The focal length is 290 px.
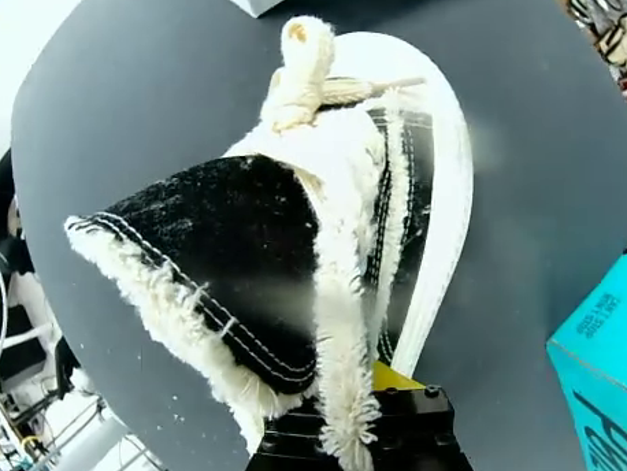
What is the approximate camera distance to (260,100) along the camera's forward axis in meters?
0.193

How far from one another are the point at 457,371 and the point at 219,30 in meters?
0.341

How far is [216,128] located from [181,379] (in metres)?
0.206

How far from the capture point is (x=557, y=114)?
16.2 centimetres

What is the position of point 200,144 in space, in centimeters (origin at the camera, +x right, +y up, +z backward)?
(-8.7, 6.9, -20.0)

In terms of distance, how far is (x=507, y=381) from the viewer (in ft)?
0.573

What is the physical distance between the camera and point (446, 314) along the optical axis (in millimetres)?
181

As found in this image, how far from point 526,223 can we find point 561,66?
16.9 cm

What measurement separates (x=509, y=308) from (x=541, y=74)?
20.5 centimetres

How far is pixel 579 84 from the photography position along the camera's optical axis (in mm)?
155

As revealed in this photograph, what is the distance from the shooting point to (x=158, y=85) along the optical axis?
0.205m

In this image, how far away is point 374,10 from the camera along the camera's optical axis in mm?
179

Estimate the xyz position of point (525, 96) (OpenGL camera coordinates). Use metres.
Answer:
(0.162, 0.118, -0.166)

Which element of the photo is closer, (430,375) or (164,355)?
(430,375)

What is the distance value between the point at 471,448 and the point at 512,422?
0.046 m

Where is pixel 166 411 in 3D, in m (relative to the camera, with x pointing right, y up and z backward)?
(-0.151, -0.162, -0.216)

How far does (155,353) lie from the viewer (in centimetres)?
21.3

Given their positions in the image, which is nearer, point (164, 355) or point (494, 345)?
point (494, 345)

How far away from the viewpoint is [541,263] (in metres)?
0.170

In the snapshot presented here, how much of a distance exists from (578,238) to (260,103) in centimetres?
27.4

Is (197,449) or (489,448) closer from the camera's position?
(489,448)
